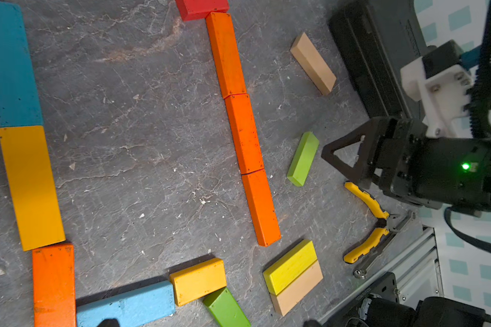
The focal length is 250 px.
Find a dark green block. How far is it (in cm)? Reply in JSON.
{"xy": [219, 301], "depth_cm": 27.6}
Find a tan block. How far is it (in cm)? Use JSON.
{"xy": [309, 58], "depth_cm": 37.0}
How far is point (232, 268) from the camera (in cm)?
30.4
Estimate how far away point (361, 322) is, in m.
0.406
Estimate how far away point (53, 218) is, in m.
0.203
